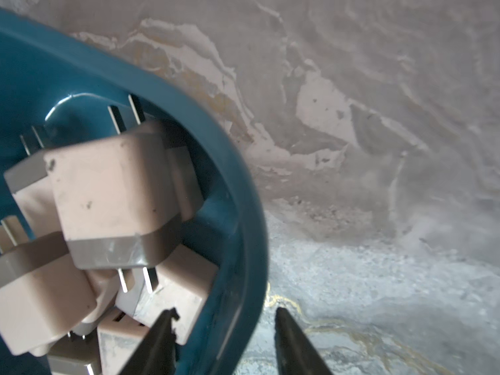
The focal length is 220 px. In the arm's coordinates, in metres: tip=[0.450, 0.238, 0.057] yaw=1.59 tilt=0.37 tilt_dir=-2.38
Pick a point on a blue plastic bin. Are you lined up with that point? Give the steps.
Blue plastic bin: at (8, 76)
Where the gripper would land: (246, 275)
Offset right in the picture ≈ -0.109 m
Offset up in the picture ≈ 0.099 m
Picture right, in the arm's axes = (cos(yaw), sin(yaw)) = (cos(1.59), sin(1.59)) = (-0.019, 1.000)
Picture up, in the arm's axes = (-sin(yaw), cos(yaw)) = (-1.000, -0.019)
Move = offset right × picture right + offset up × picture up = -0.109 × (-0.019, 1.000) + 0.099 × (-1.000, -0.019) = (-0.097, -0.111) m
Goal = tip + move = (0.450, 0.238) + (-0.097, -0.111) = (0.353, 0.127) m
Length of the move = √((-0.097)² + (-0.111)²) = 0.147 m
Lined up (within 0.02 m)? 0.147 ≥ 0.02, so no
